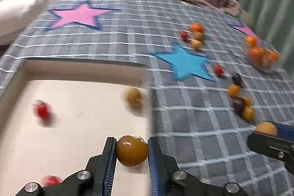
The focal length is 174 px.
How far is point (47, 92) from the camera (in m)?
0.245
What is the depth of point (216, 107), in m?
0.258
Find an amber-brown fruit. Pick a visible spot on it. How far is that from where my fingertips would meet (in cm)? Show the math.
Where the fingertips would meet: at (132, 142), depth ≈ 13.1 cm
Amber-brown fruit: at (132, 150), depth ≈ 10.8 cm
Forward = object depth - fingertip depth = 10.8 - 13.1 = -2.3 cm
Right of the fingertips ≈ 0.0 cm
Down from the fingertips ≈ -0.1 cm
Distance = √(forward² + right² + down²) = √((-2.3)² + 0.0² + (-0.1)²) = 2.3 cm
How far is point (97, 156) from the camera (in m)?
0.096
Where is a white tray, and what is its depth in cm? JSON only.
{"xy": [86, 130], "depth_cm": 20.9}
